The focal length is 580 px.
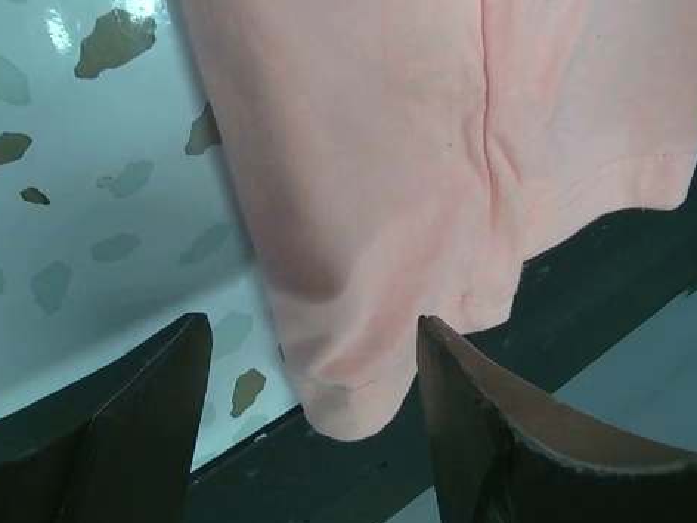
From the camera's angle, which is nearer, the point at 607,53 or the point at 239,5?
the point at 239,5

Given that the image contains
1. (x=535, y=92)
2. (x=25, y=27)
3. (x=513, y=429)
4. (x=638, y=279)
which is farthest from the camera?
(x=638, y=279)

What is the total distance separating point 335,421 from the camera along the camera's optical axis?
0.198 meters

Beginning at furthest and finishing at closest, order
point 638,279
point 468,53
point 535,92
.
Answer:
1. point 638,279
2. point 535,92
3. point 468,53

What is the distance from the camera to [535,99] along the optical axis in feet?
0.658

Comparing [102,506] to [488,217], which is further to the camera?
[488,217]

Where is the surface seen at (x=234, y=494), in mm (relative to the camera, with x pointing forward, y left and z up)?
(216, 42, -85)

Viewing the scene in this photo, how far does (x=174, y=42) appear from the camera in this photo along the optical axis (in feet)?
0.406

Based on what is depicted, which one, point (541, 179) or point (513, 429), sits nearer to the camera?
point (513, 429)

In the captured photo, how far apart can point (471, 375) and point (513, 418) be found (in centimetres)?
1.8

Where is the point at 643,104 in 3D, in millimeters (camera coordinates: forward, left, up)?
(228, -119, 63)

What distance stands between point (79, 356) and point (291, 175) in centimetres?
7.4

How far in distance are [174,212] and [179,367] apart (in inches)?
1.76

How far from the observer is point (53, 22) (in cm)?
10.9

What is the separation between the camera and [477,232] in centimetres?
20.6

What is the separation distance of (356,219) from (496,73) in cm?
7.1

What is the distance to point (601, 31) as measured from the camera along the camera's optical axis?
20.3 centimetres

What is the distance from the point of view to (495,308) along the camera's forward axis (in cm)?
22.9

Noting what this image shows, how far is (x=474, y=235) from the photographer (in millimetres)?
206

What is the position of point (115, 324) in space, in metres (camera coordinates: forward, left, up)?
(0.153, 0.062, -0.017)

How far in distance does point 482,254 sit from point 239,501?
129mm

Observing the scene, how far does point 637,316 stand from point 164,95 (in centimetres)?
31.4

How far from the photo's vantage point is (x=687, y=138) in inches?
9.30
